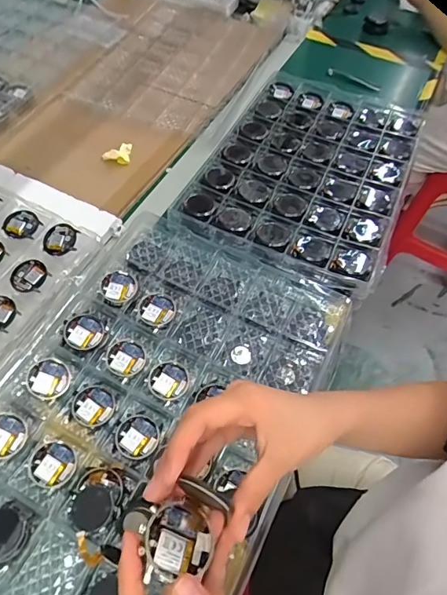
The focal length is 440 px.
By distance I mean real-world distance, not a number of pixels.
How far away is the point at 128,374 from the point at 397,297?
1232mm

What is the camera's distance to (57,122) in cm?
81.8

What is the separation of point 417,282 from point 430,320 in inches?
6.32

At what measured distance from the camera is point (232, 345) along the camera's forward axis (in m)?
0.52

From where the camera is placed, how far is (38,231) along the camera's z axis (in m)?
0.57

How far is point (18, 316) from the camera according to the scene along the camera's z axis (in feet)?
1.62

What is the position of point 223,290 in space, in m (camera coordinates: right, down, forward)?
(0.000, -0.009, 0.551)

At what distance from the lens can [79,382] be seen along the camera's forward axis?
0.48 meters

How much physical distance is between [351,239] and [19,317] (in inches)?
17.73

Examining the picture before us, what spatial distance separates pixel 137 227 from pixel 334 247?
0.903ft

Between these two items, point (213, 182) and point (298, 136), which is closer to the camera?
point (213, 182)

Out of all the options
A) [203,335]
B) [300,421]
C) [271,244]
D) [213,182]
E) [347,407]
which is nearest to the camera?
[300,421]

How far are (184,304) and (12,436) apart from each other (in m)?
0.24

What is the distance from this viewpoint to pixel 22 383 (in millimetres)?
455

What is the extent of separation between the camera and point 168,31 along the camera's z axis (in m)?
0.96

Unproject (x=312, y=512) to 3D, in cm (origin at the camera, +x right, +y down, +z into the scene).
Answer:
(11.2, 27.1, 55.3)

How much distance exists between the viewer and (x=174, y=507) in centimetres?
28.6

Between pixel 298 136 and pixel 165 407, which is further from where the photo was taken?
pixel 298 136

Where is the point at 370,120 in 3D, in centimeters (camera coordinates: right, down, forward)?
(26.2, -31.6, 78.6)

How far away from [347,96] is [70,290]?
631 mm

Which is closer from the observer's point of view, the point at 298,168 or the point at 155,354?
the point at 155,354

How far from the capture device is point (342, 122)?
78.5cm

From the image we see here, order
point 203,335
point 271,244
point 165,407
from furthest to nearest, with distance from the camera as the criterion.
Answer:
point 271,244, point 203,335, point 165,407
